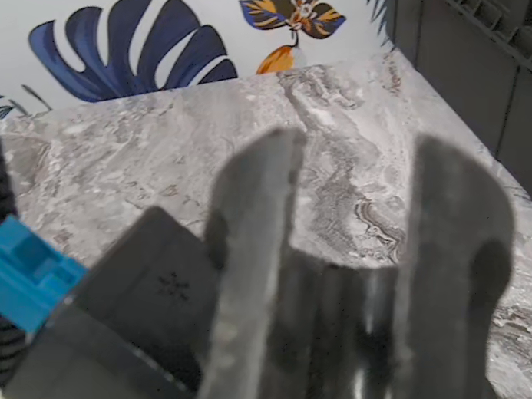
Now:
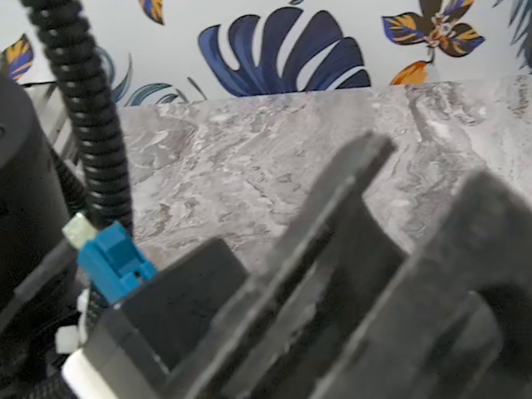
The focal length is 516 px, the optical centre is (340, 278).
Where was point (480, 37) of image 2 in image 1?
[341, 17]
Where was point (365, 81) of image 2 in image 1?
[231, 72]
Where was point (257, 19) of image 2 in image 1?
[99, 11]
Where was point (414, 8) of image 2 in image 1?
out of view
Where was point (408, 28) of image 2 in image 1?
[268, 11]
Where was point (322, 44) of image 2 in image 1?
[178, 35]
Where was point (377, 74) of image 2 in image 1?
[242, 63]
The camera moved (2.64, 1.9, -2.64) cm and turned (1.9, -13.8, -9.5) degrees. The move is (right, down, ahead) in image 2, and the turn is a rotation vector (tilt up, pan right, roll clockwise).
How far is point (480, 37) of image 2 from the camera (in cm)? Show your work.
Match in image 1: (341, 17)
Lens distortion: small, but non-square pixels can throw off triangulation
Depth by eye ≈ 65.5 cm
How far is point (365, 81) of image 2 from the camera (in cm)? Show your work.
Match in image 1: (231, 72)
Lens distortion: small, but non-square pixels can throw off triangulation
Depth by eye ≈ 60.1 cm
